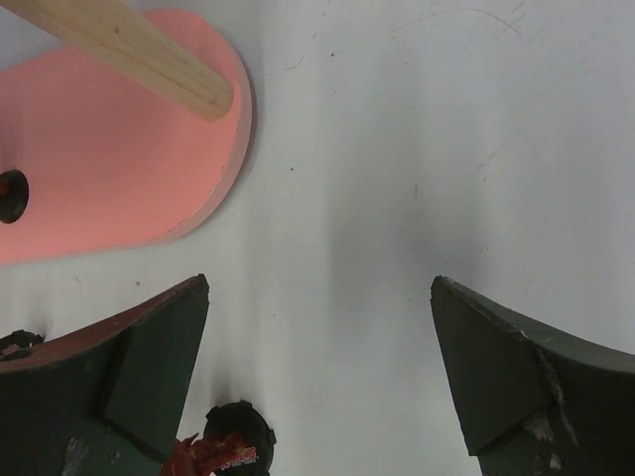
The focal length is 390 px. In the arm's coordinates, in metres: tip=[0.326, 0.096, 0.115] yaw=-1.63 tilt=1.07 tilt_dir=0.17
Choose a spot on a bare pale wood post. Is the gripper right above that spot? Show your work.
Bare pale wood post: pixel (106, 29)
Going straight down, the gripper lands at: (382, 288)
Error right in the image ≈ -0.089 m
Error up in the image ≈ 0.113 m
Image right, in the arm's axes = (cos(yaw), sin(yaw)) = (cos(-1.63), sin(-1.63)) = (-0.059, -0.998)
Image up, in the arm's axes = (-sin(yaw), cos(yaw)) = (0.998, -0.059)
Move = error right · image right + error up · image up = -0.089 · (-0.059, -0.998) + 0.113 · (0.998, -0.059) = (0.118, 0.082) m
New position = tip + move = (0.326, 0.096) + (0.118, 0.082) = (0.444, 0.178) m
Distance to move = √(0.118² + 0.082²) = 0.144 m
Lined up (within 0.02 m)? 0.144 ≥ 0.02, so no
